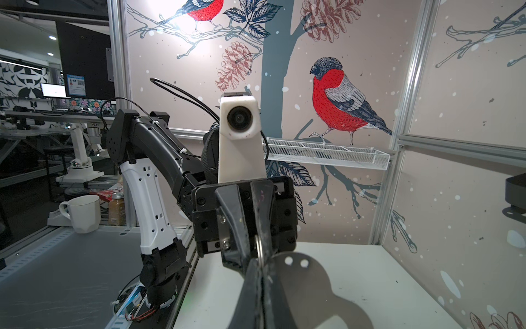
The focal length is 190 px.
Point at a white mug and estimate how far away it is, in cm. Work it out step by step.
Position in the image: (83, 206)
Edge pixels: (78, 197), (82, 233)
Span in the image = √((82 − 78)² + (233 − 197)²) = 36 px
True span ≈ 12.2 cm
Distance = focal length × true span / span in the image = 190 × 12.2 / 36 = 64.4 cm
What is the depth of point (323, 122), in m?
0.719
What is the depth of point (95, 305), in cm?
43.6
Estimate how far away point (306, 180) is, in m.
0.766
